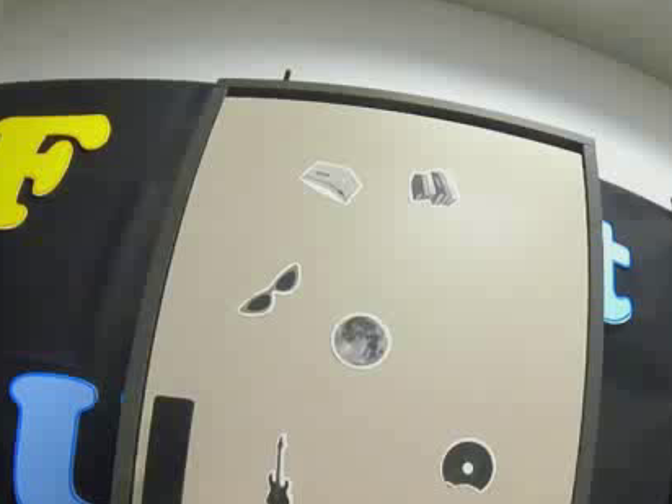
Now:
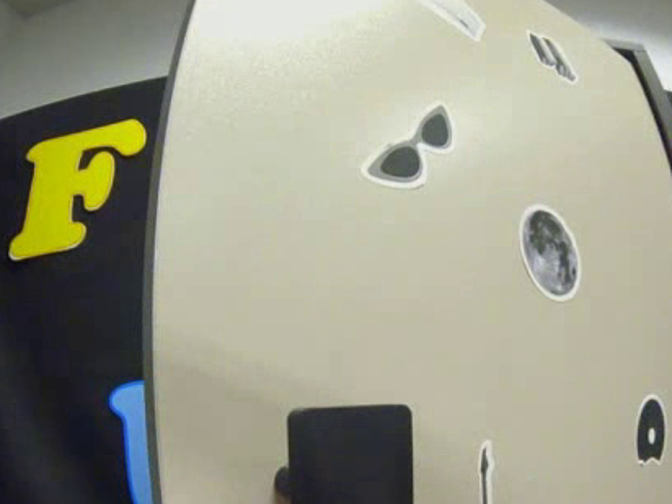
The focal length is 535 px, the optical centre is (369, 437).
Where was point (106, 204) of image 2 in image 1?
[54, 193]
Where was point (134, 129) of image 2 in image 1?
[100, 125]
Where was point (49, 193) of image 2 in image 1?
[3, 169]
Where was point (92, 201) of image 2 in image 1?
[40, 186]
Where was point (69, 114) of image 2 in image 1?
[44, 96]
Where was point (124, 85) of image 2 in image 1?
[103, 79]
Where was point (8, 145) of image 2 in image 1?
out of view
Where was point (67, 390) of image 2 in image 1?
out of view
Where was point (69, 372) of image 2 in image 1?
out of view
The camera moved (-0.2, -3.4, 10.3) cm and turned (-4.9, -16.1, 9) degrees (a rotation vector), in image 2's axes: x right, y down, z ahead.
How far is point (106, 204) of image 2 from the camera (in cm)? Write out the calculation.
In image 1: (54, 193)
Lens distortion: too large to triangulate
Depth by eye ≈ 79.4 cm
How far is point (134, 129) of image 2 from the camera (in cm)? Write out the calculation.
In image 1: (100, 125)
Lens distortion: too large to triangulate
Depth by eye ≈ 76.8 cm
